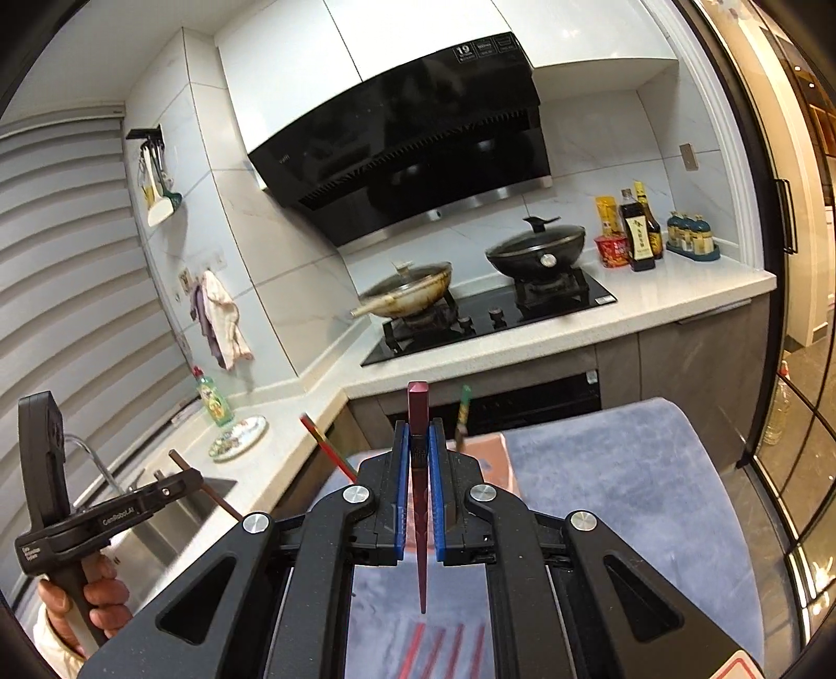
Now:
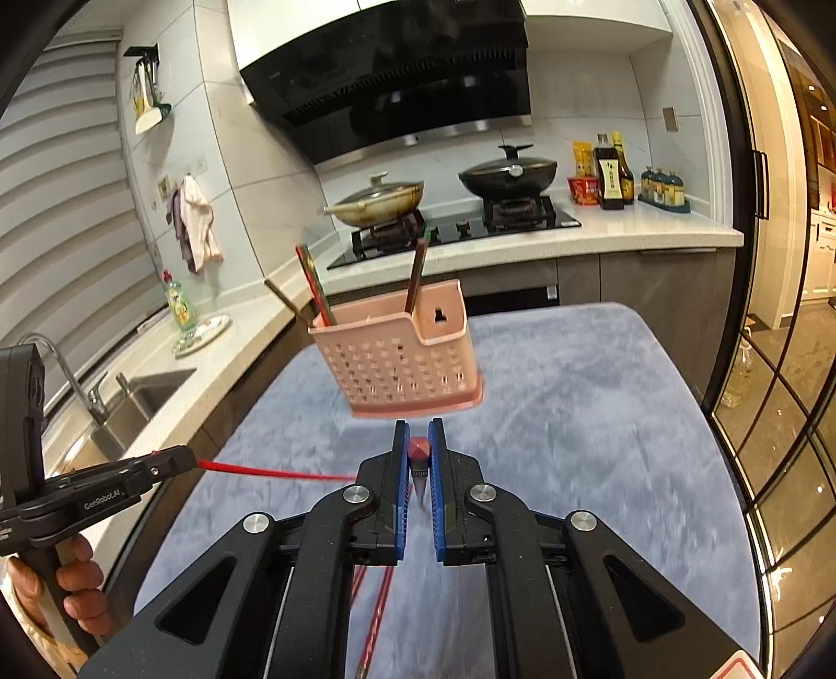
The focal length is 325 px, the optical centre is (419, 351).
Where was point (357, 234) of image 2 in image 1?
[388, 324]
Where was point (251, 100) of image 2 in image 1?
[263, 185]
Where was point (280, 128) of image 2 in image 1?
[297, 213]
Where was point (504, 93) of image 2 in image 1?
[521, 154]
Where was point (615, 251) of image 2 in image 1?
[653, 326]
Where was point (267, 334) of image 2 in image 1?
[308, 443]
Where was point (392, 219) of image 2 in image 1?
[423, 308]
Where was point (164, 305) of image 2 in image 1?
[197, 397]
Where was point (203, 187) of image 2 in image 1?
[225, 283]
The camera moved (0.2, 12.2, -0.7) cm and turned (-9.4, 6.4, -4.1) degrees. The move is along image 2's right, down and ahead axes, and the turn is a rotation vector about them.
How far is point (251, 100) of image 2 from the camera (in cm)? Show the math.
Match in image 1: (263, 185)
Lens distortion: too large to triangulate
Estimated depth ≈ 73.9 cm
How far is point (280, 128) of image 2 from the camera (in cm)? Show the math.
Match in image 1: (297, 213)
Lens distortion: too large to triangulate
Estimated depth ≈ 94.2 cm
